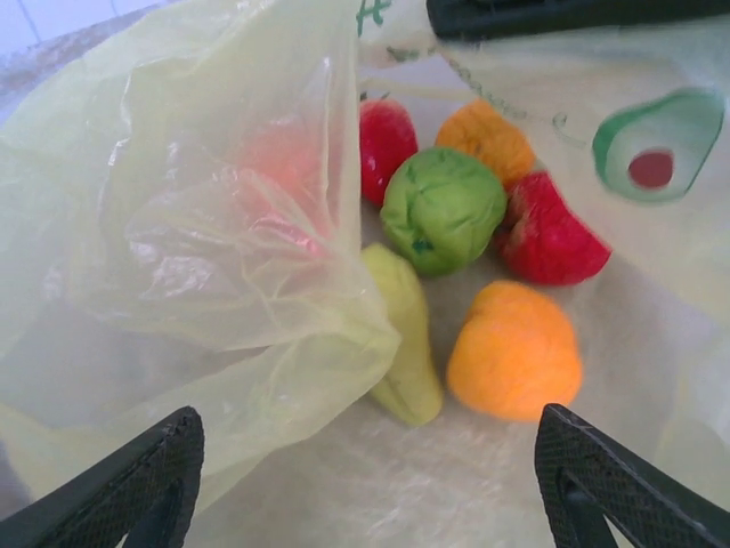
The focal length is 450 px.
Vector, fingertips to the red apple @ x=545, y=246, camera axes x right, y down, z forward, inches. 4.0, -2.0, 6.1
